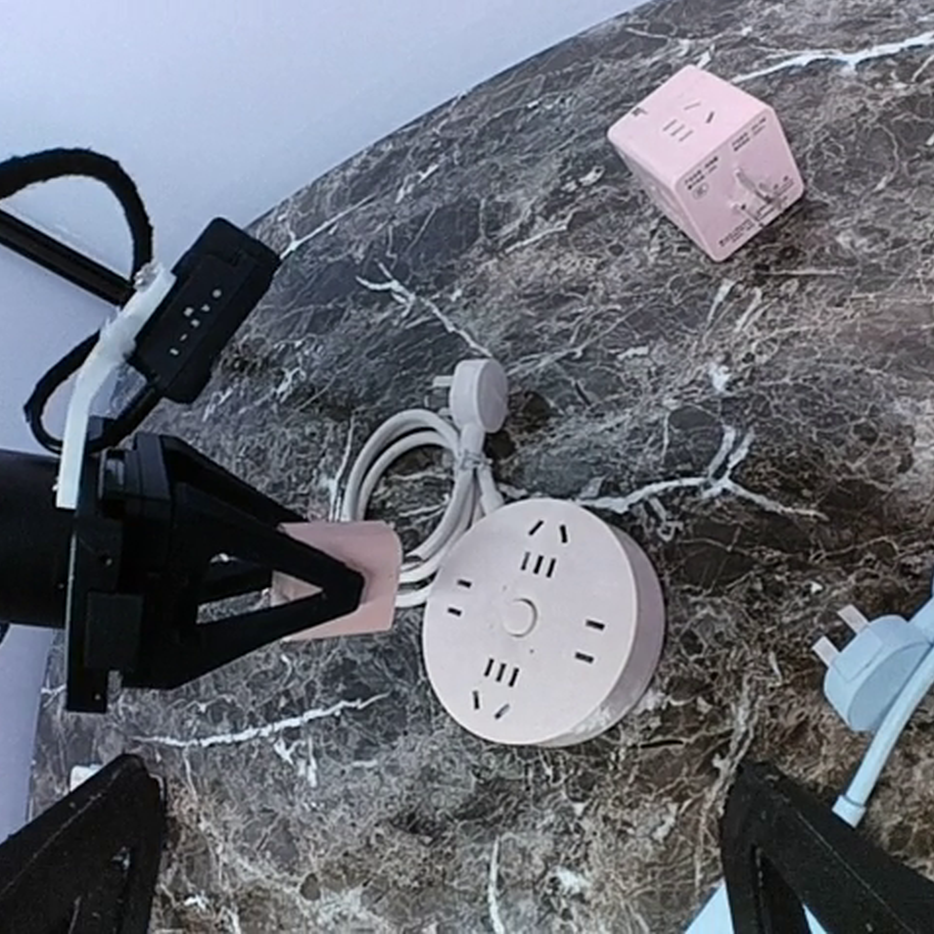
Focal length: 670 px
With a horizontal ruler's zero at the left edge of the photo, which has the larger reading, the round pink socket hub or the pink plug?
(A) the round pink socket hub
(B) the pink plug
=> B
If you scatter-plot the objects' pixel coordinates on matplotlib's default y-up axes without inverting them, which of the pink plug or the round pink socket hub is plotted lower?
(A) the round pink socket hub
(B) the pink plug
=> B
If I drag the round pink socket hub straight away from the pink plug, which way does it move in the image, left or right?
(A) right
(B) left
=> B
